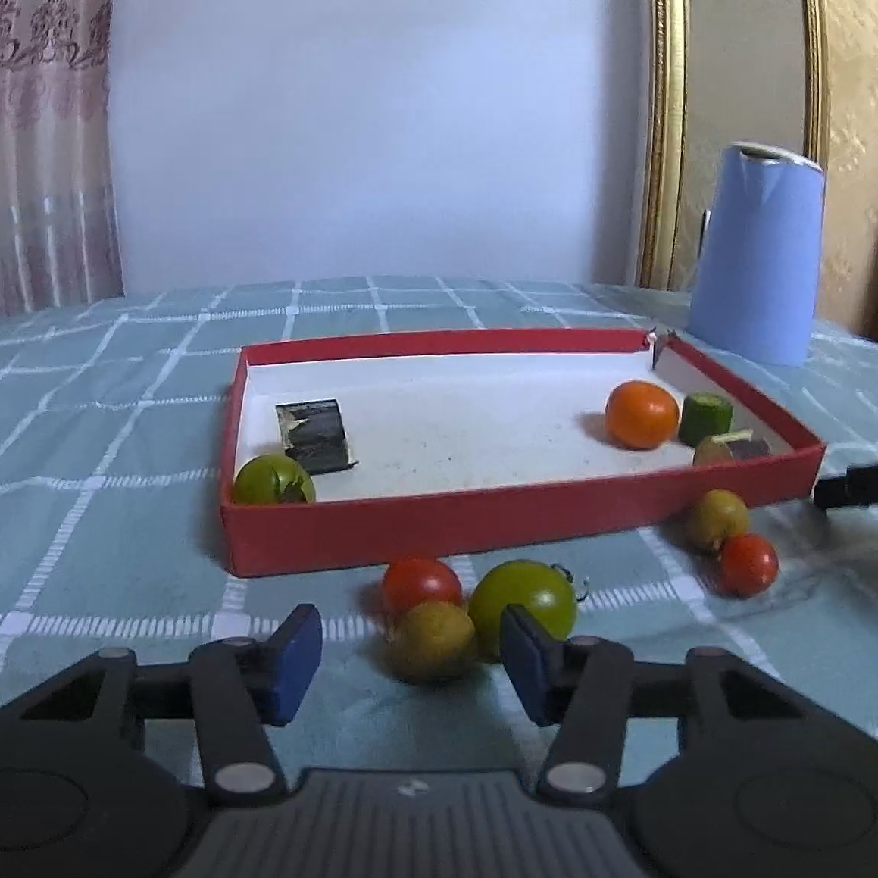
Between the red shallow box and the yellowish fruit, the one lying at greater depth is the red shallow box.
The z-distance from the camera to the red tomato is 19.8cm.
The distance separating the red shallow box at [428, 531] and the yellowish fruit at [432, 641] is roughly 6.2cm.
The real-world width of the yellowish fruit is close to 2.9cm.
